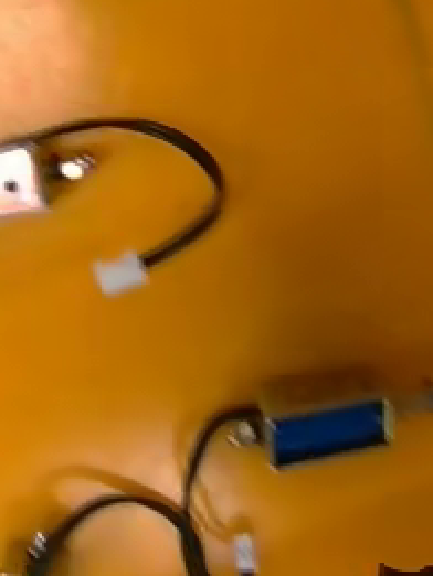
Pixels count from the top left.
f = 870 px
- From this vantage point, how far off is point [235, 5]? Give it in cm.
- I'd say 18.1 centimeters.
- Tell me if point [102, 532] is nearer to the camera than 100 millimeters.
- No.
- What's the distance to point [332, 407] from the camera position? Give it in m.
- Around 0.201 meters.
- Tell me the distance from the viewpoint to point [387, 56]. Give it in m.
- Point [387, 56] sits about 0.189 meters away.
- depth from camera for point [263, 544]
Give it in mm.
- Around 228 millimeters.
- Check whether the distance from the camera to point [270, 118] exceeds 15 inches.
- No.
